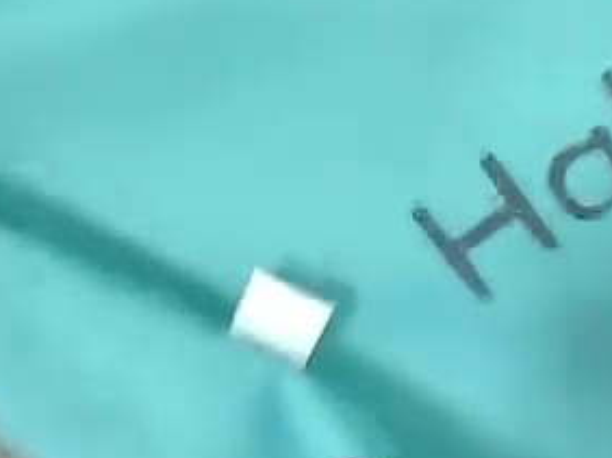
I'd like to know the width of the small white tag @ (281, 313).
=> 0.6 inches.
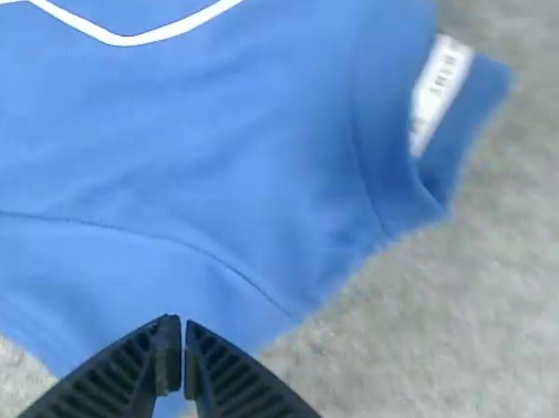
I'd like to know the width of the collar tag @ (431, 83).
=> 0.6 inches.
